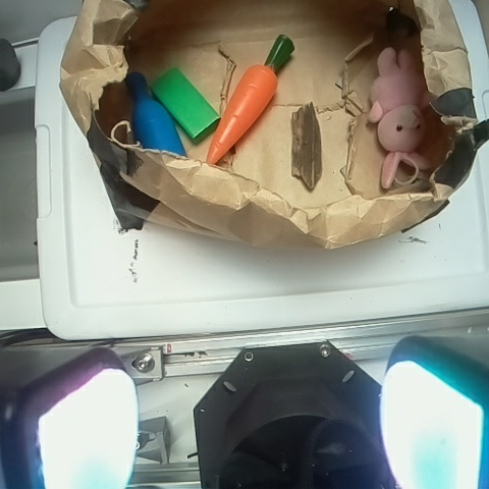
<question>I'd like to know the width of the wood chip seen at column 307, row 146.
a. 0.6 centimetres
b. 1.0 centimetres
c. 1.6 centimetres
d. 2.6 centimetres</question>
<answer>d.</answer>
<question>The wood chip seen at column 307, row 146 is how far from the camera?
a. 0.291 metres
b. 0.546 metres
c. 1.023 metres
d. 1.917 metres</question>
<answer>a.</answer>
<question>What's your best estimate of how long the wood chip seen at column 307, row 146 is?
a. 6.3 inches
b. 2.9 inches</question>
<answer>b.</answer>
